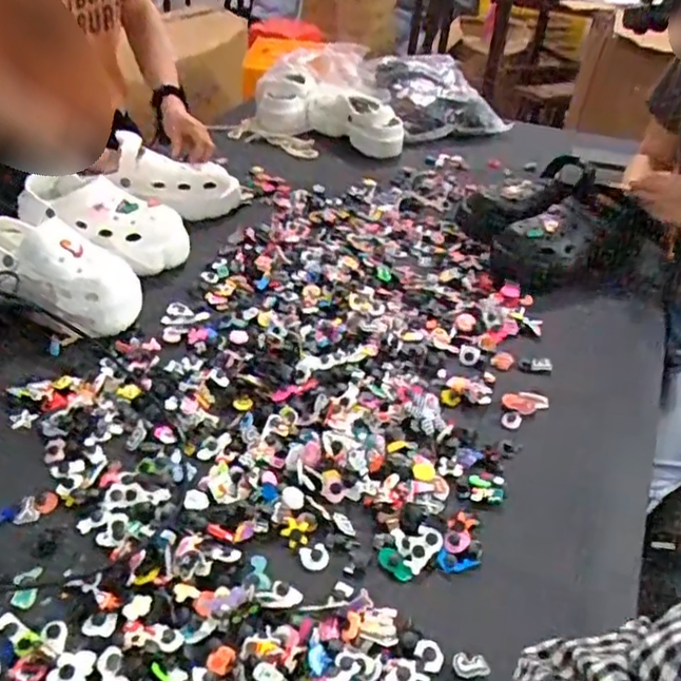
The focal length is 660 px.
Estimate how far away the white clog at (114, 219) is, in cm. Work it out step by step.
Edge pixels: (25, 180), (188, 257)
Actual span ≈ 26.5 cm
Span in the image = √((188 - 25)² + (257 - 180)²) = 180 px
Distance = focal length × actual span / span in the image = 660 × 26.5 / 180 = 97.2 cm
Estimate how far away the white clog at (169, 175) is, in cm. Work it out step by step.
Edge pixels: (118, 153), (245, 199)
Actual span ≈ 21.4 cm
Span in the image = √((245 - 118)² + (199 - 153)²) = 135 px
Distance = focal length × actual span / span in the image = 660 × 21.4 / 135 = 104.6 cm
